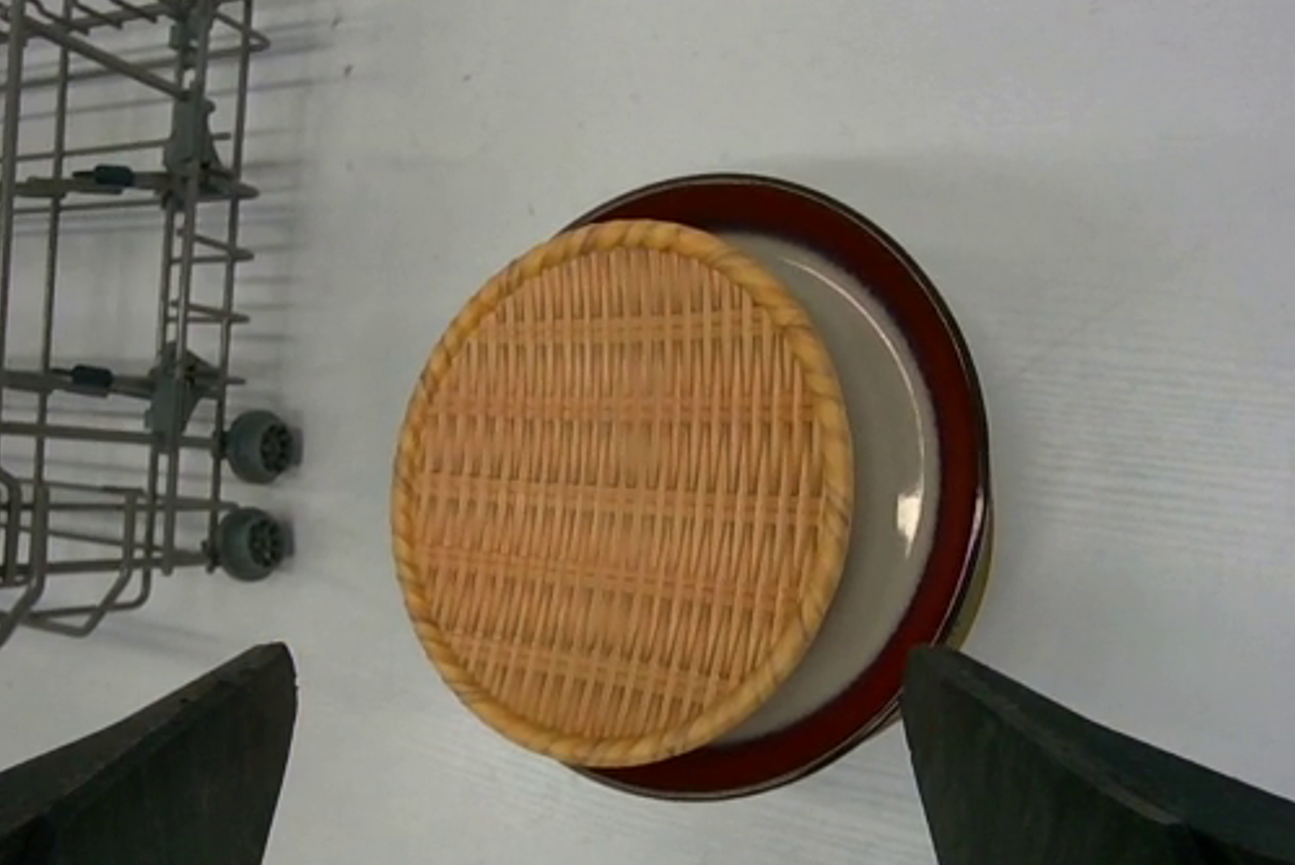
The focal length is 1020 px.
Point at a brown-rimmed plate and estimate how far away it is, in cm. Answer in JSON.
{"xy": [914, 570], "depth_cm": 29.7}
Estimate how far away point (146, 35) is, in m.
0.539
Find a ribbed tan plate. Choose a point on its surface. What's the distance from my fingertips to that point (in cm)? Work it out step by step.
Where the fingertips would meet: pixel (593, 672), depth: about 14.9 cm
Ribbed tan plate: pixel (626, 471), depth: about 33.3 cm
Forward = object depth - fingertip depth = 33.3 - 14.9 = 18.4 cm
Right of the fingertips: about 0.8 cm
Down from the fingertips: about -3.6 cm
Distance = sqrt(forward^2 + right^2 + down^2) = sqrt(18.4^2 + 0.8^2 + (-3.6)^2) = 18.8 cm
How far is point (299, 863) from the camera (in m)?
0.489
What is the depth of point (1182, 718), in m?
0.331
